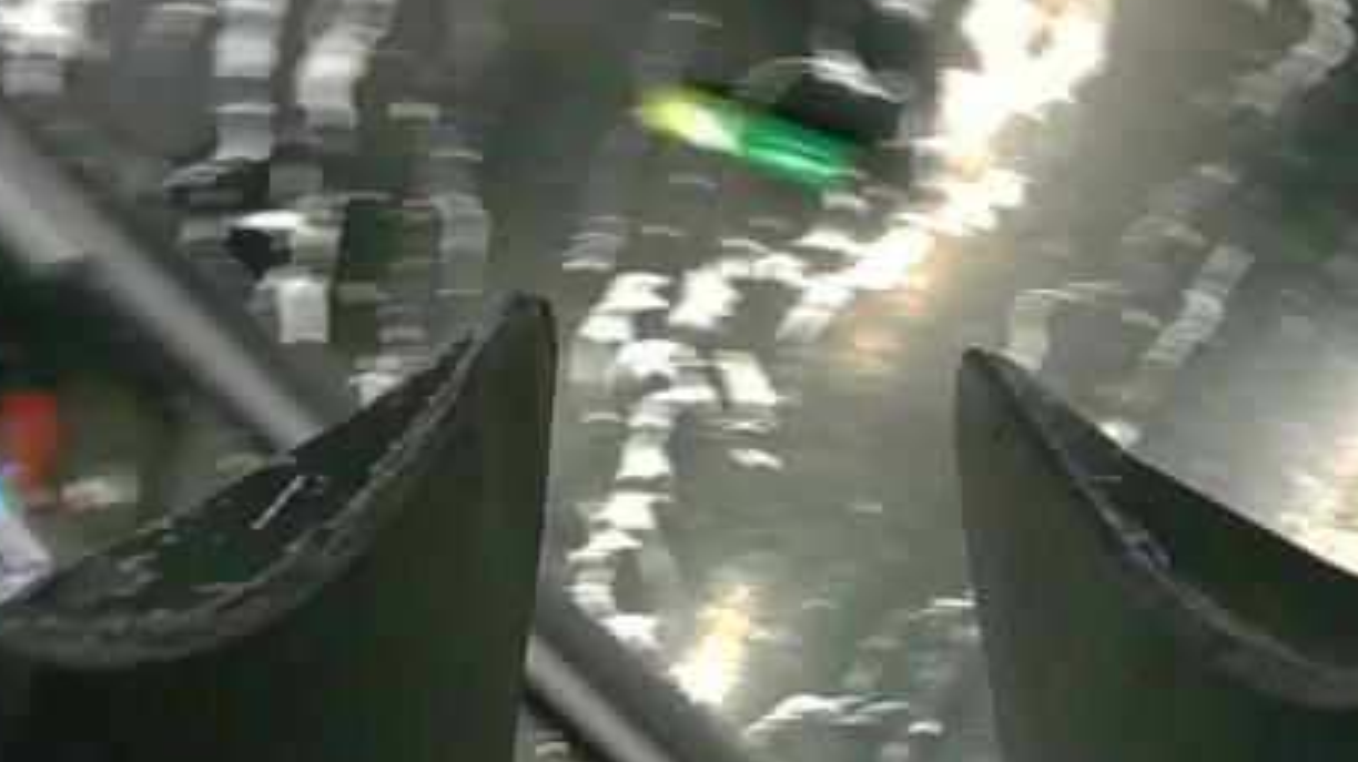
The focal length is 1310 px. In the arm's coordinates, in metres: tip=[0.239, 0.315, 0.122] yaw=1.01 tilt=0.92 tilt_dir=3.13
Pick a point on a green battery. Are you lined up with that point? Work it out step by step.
Green battery: at (693, 118)
Where the gripper would land, going straight down: (1076, 270)
Error right in the image ≈ -0.075 m
Error up in the image ≈ 0.026 m
Image right, in the arm's axes = (cos(yaw), sin(yaw)) = (cos(1.01), sin(1.01)) = (0.532, 0.847)
Image up, in the arm's axes = (-sin(yaw), cos(yaw)) = (-0.847, 0.532)
Move = error right · image right + error up · image up = -0.075 · (0.532, 0.847) + 0.026 · (-0.847, 0.532) = (-0.062, -0.050) m
Goal = tip + move = (0.239, 0.315) + (-0.062, -0.050) = (0.177, 0.265) m
Length of the move = √((-0.062)² + (-0.050)²) = 0.080 m
Lined up (within 0.02 m)? 0.080 ≥ 0.02, so no
